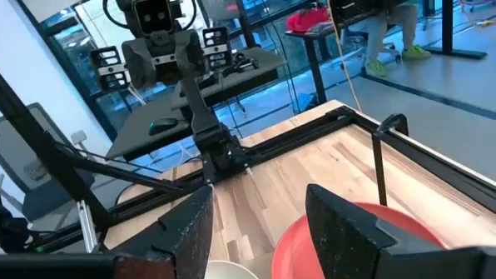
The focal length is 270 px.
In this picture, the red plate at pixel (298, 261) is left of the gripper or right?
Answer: Going by the photo, right.
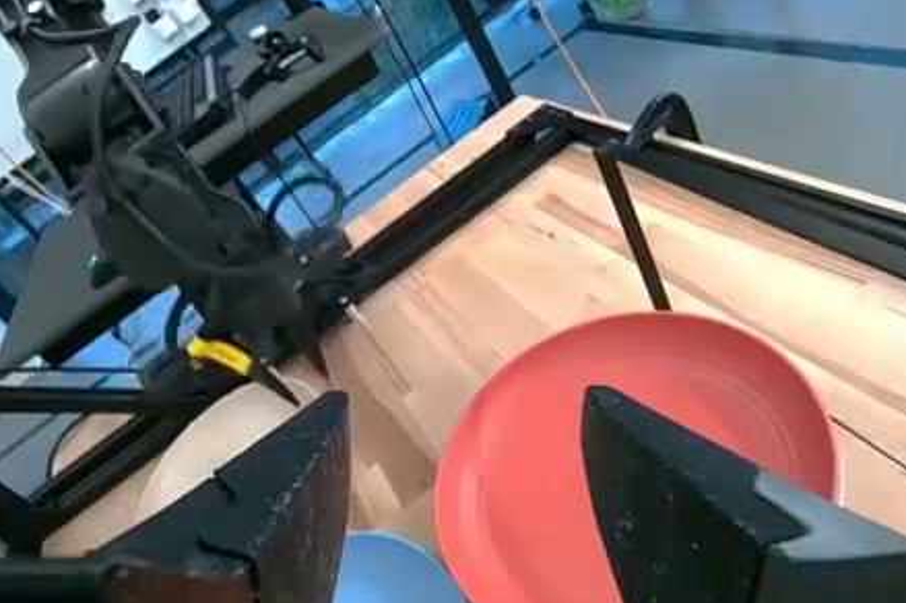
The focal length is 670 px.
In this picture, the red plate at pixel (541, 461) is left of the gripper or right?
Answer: Going by the photo, right.
